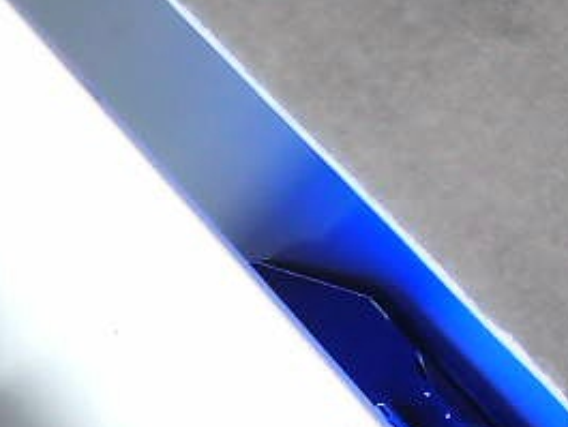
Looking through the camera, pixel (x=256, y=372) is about 35 centimeters away.
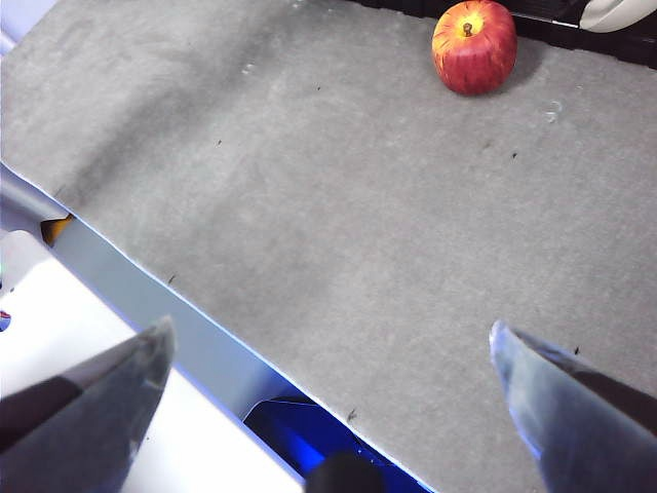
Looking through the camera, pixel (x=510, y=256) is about 35 centimeters away.
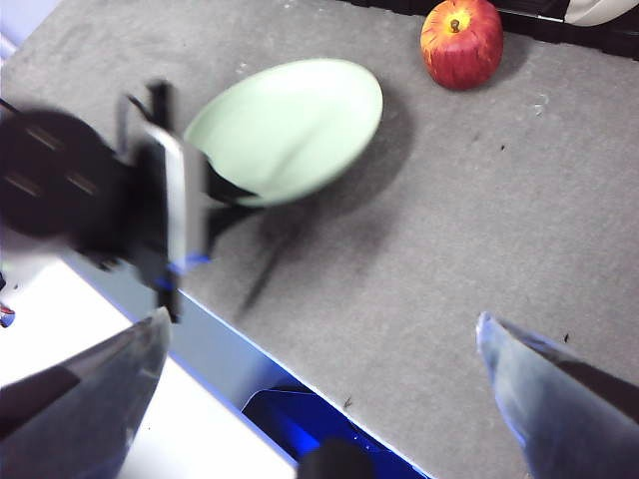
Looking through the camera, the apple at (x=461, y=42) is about 37 centimeters away.
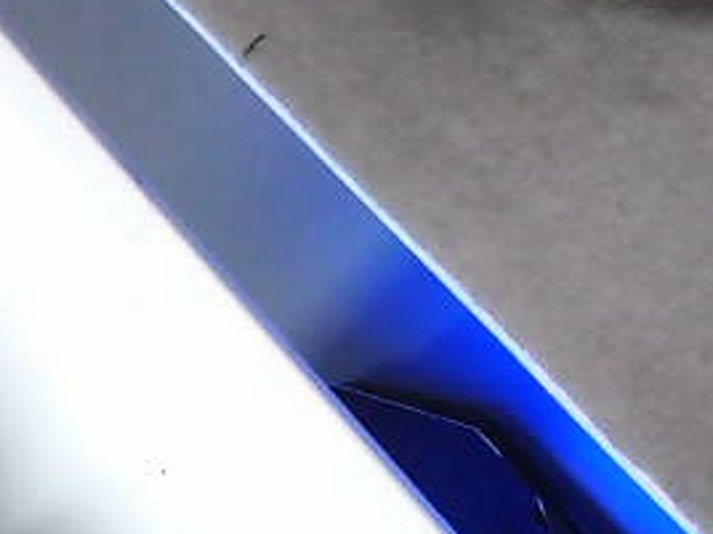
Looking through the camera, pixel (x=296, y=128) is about 39 centimeters away.
